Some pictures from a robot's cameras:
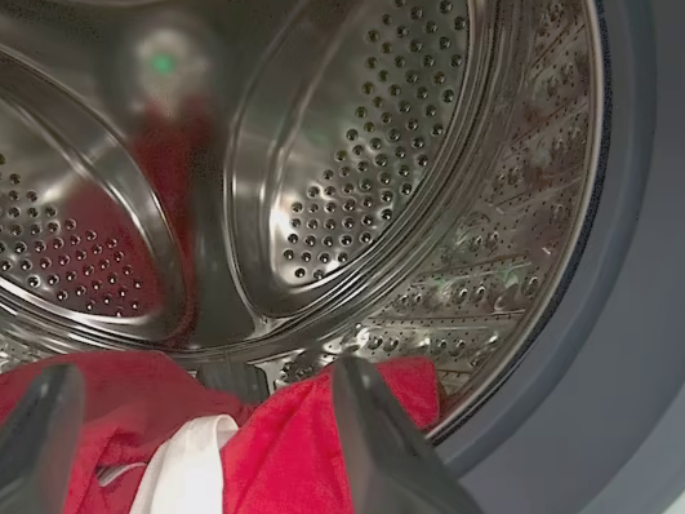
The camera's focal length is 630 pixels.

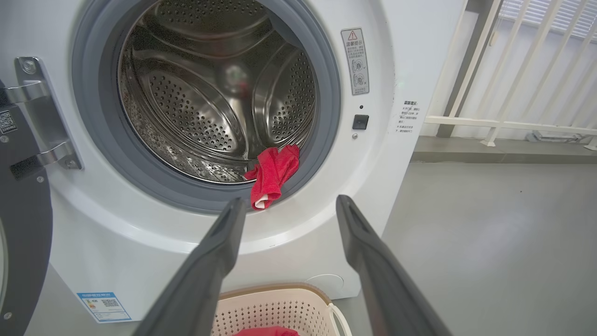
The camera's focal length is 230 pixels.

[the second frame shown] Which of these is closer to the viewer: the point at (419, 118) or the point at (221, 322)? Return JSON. {"estimate": "point at (419, 118)"}
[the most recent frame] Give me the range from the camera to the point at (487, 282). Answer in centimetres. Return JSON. {"estimate_cm": 67.4}
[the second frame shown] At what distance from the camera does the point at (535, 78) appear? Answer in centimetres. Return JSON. {"estimate_cm": 141.7}
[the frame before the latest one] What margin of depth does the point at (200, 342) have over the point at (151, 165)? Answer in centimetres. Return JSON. {"estimate_cm": 8.2}
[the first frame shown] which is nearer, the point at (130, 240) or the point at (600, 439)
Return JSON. {"estimate": "point at (600, 439)"}
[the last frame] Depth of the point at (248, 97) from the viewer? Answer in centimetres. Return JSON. {"estimate_cm": 62.9}
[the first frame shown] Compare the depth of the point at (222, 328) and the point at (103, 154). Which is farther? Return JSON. {"estimate": "point at (222, 328)"}
